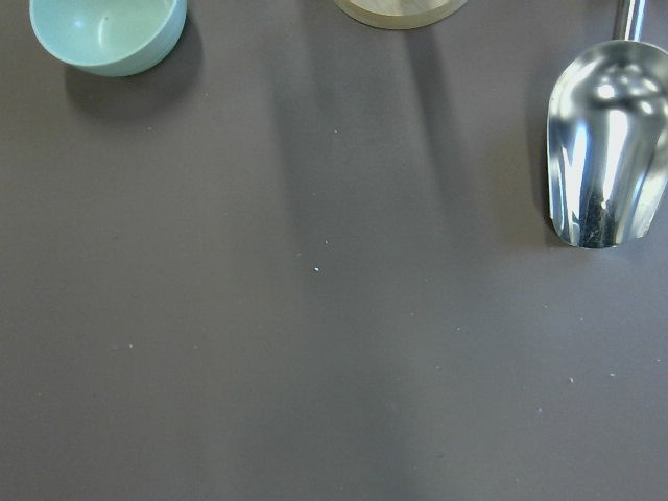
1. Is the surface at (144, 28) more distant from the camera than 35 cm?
yes
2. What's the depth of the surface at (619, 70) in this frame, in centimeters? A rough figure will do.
It's 35 cm away.
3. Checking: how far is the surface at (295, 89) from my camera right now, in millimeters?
I'd say 421 mm.
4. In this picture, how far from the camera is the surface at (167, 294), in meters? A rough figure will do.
It's roughly 0.40 m from the lens.
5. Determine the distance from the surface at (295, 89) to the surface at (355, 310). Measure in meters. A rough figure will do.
Somewhere around 0.20 m.
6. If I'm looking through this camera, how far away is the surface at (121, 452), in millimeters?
Around 382 mm.
